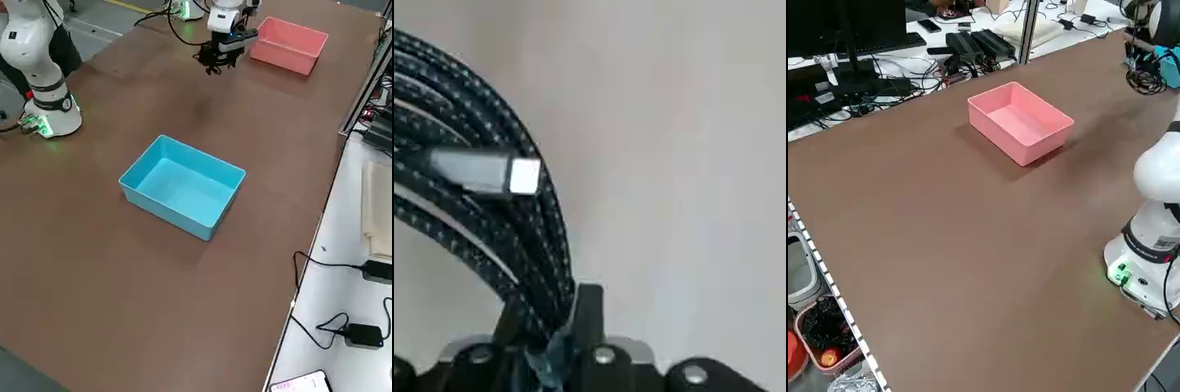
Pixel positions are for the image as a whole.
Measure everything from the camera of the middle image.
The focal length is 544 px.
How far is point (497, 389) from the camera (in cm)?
10.2
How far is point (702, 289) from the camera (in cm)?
36.9
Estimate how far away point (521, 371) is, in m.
0.124
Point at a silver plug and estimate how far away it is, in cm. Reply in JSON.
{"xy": [492, 173], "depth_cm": 13.3}
